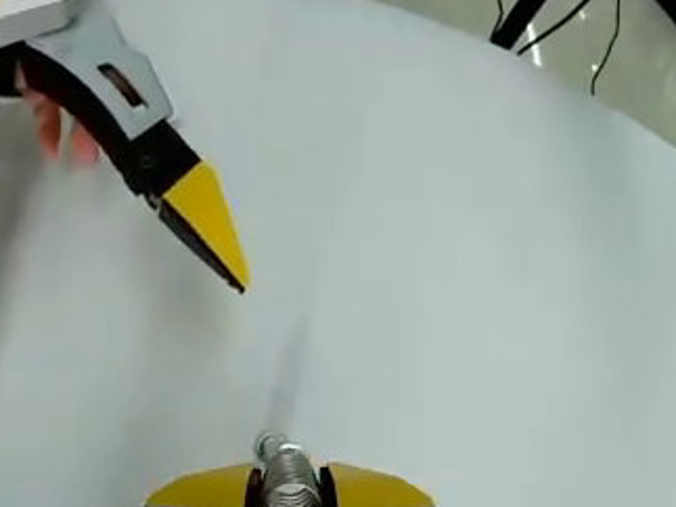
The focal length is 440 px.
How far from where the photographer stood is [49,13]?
108 mm

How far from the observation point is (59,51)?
0.125 metres

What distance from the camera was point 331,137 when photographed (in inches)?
10.94

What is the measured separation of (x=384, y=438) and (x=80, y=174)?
0.739 feet

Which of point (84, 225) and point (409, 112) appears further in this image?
point (409, 112)

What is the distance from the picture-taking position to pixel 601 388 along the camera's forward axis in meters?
0.263

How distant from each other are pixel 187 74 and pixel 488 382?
273 millimetres

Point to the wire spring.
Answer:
(287,487)

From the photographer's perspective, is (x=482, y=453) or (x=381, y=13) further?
(x=381, y=13)

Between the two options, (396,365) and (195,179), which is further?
(396,365)

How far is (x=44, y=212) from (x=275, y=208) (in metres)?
0.134

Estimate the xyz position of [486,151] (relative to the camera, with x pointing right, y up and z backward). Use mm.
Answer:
(111, 75, -311)

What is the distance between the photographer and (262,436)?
0.199 metres

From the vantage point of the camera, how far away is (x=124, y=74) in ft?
0.462

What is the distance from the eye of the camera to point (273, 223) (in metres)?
0.244

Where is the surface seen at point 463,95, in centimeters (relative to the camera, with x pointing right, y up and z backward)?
(10.3, 12.5, -33.0)

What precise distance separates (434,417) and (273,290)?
11.1 centimetres

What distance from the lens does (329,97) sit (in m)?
0.291
